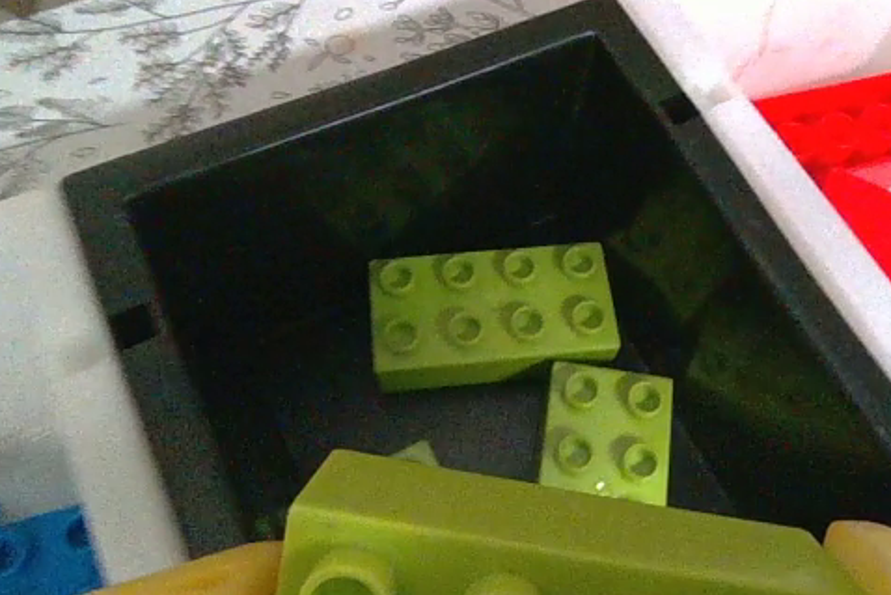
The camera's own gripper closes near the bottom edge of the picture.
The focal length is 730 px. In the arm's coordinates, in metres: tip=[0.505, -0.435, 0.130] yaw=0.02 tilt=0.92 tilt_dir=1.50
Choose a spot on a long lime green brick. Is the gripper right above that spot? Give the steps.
Long lime green brick: pixel (539, 594)
Where the gripper would land: (559, 571)
Gap right in the image ≈ -0.004 m
Gap up in the image ≈ -0.004 m
Image right, in the arm's axes = (cos(yaw), sin(yaw)) = (cos(0.02), sin(0.02)) = (1.000, 0.020)
Image up, in the arm's axes = (-sin(yaw), cos(yaw)) = (-0.020, 1.000)
Move = gap right * image right + gap up * image up = -0.004 * (1.000, 0.020) + (-0.004) * (-0.020, 1.000) = (-0.004, -0.004) m
Target = tip + move = (0.505, -0.435) + (-0.004, -0.004) = (0.501, -0.439) m
Length of the move = sqrt((-0.004)^2 + (-0.004)^2) = 0.006 m
Lined up (within 0.02 m)? 0.006 < 0.02, so yes
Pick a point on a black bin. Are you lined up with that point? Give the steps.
Black bin: pixel (112, 286)
Where the gripper would land: (559, 571)
Gap right in the image ≈ -0.074 m
Gap up in the image ≈ 0.048 m
Image right, in the arm's axes = (cos(yaw), sin(yaw)) = (cos(0.02), sin(0.02)) = (1.000, 0.020)
Image up, in the arm's axes = (-sin(yaw), cos(yaw)) = (-0.020, 1.000)
Move = gap right * image right + gap up * image up = -0.074 * (1.000, 0.020) + 0.048 * (-0.020, 1.000) = (-0.075, 0.047) m
Target = tip + move = (0.505, -0.435) + (-0.075, 0.047) = (0.430, -0.388) m
Length of the move = sqrt((-0.075)^2 + 0.047^2) = 0.089 m
Lined up (within 0.02 m)? 0.089 >= 0.02, so no
